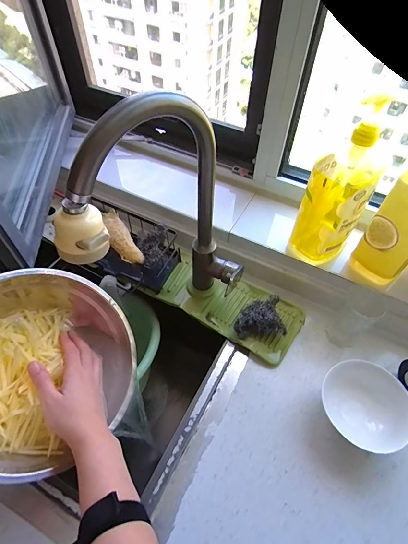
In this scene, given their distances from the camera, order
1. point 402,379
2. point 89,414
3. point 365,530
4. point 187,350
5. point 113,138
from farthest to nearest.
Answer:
point 187,350 > point 402,379 > point 365,530 > point 89,414 > point 113,138

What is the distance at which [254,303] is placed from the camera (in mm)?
587

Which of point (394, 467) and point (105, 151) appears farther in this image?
point (394, 467)

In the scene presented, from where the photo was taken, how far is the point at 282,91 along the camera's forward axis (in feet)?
1.781

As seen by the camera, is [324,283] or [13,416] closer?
[13,416]

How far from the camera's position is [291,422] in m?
0.511

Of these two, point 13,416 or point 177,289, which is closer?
point 13,416

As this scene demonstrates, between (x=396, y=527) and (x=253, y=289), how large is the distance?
411 millimetres

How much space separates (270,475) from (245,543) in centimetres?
8.7

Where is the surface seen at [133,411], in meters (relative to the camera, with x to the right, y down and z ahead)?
(-0.107, 0.211, 0.485)

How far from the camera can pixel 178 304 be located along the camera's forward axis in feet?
2.043

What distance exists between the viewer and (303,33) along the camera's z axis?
0.473 meters

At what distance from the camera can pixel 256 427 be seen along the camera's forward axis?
0.508 meters

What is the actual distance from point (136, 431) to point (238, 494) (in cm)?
17.3

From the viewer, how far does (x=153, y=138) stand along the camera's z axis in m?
0.810

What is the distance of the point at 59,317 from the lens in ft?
1.628

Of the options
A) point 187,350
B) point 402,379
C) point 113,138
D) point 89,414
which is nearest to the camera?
point 113,138

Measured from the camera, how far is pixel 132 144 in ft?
2.584

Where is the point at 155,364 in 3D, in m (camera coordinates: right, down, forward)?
(-0.127, 0.241, 0.835)

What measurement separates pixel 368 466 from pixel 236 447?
0.645 ft

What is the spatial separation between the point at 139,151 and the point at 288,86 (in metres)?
0.401

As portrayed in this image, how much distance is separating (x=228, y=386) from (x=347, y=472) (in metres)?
0.210

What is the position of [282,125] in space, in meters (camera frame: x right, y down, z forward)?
(0.144, -0.269, 0.589)
